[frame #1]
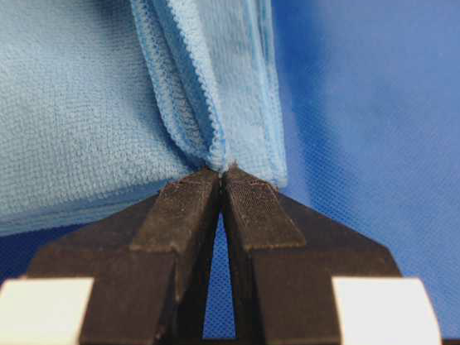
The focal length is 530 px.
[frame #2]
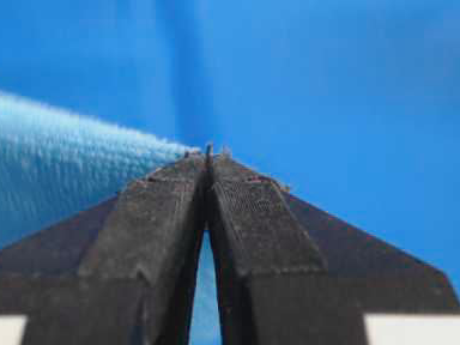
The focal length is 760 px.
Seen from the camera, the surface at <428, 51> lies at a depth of 14 inches.
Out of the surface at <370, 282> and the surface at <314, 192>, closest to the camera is the surface at <370, 282>.
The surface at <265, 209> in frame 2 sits 4 inches from the camera.
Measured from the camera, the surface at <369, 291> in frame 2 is 3 inches away.
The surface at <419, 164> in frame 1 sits 7 inches from the camera.
